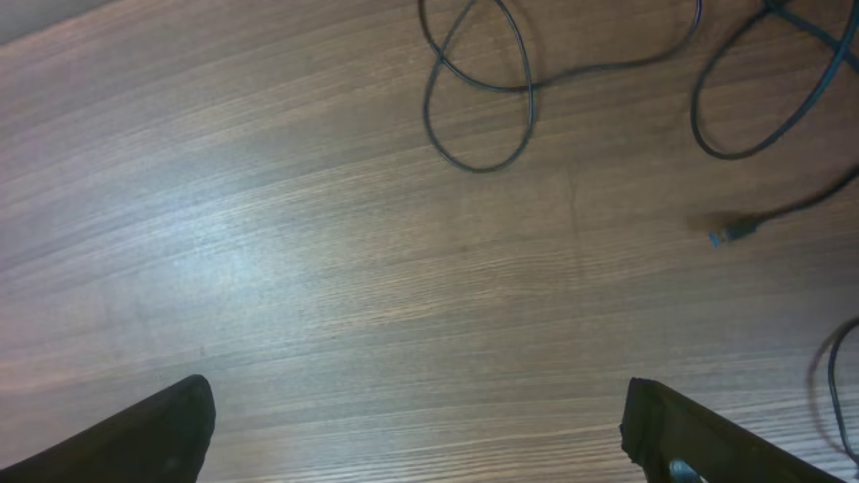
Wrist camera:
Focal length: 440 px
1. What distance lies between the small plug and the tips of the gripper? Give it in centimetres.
36.5
